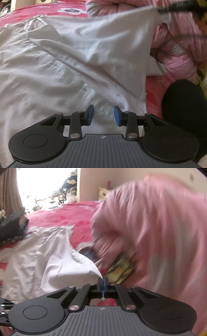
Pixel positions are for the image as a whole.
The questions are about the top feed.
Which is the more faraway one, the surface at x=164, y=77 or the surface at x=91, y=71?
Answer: the surface at x=164, y=77
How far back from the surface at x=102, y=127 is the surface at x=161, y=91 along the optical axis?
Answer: 0.146m
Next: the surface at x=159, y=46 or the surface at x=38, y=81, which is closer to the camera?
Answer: the surface at x=38, y=81
